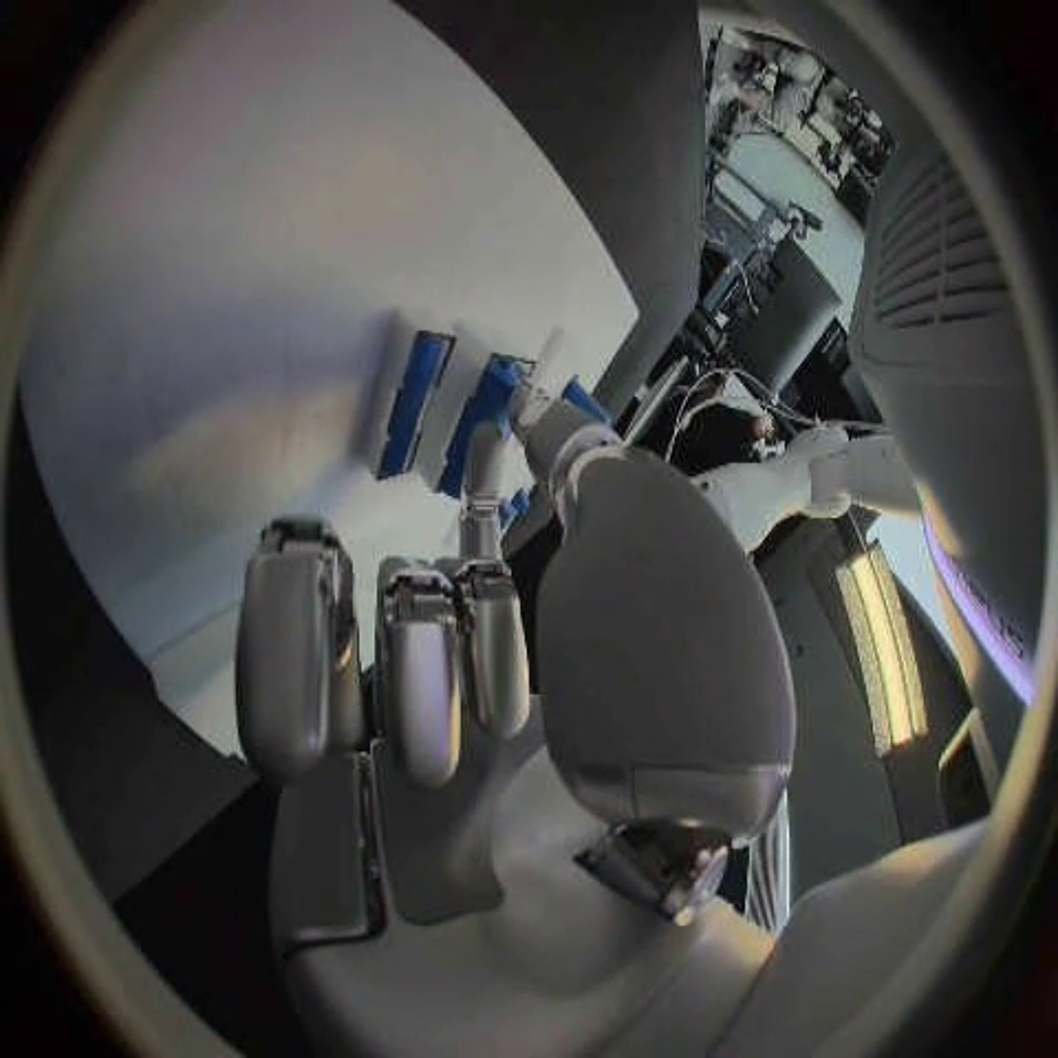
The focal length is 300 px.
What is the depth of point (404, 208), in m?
0.061
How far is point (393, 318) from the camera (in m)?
0.085
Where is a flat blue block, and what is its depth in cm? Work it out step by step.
Pixel: (413, 404)
Edges: (392, 474), (436, 334)
Span in the image = √((436 − 392)² + (474 − 334)²) = 147 px
Real span ≈ 5.2 cm
Depth = focal length × real span ÷ span in the image = 300 × 5.2 ÷ 147 = 10.6 cm
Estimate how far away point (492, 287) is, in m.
0.107
